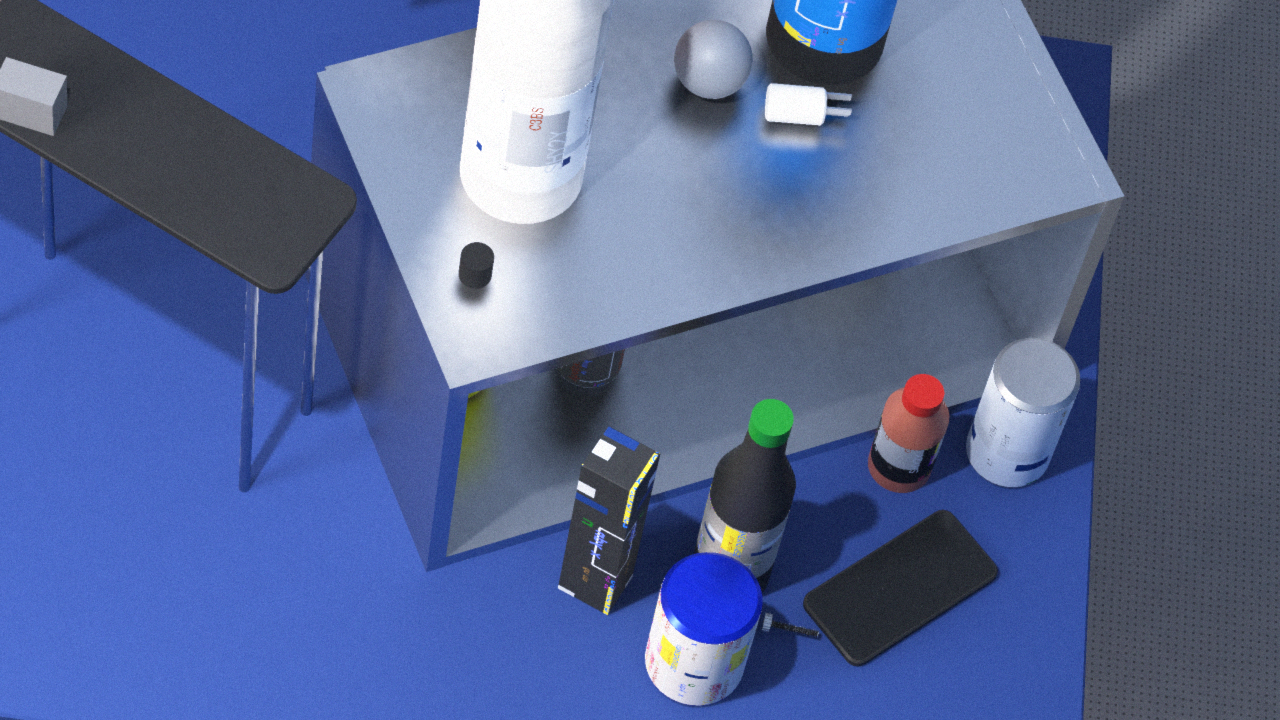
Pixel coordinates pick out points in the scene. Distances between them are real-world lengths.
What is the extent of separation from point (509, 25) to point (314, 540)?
0.522m

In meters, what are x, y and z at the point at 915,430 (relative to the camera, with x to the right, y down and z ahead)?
(0.206, 0.053, 2.890)

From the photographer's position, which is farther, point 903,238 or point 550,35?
point 903,238

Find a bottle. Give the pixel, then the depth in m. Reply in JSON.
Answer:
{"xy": [909, 435], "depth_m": 2.893}

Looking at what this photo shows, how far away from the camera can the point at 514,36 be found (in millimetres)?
2544

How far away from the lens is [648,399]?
9.722 ft

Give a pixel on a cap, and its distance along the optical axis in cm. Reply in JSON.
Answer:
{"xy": [476, 265], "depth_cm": 267.8}

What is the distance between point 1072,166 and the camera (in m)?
2.804

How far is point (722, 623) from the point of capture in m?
2.764

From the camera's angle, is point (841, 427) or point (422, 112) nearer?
point (422, 112)

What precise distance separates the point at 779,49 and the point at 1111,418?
3.622 feet

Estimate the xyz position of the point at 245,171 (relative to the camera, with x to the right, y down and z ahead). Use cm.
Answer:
(-27.3, -13.0, 267.1)

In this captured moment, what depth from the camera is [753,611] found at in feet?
9.092

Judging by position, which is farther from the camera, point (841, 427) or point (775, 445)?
point (841, 427)

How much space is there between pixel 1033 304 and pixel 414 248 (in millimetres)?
534

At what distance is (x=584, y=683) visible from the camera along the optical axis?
2850 millimetres

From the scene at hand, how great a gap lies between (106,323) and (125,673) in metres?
0.298

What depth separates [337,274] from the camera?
289.3 centimetres

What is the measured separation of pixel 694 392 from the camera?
9.747ft
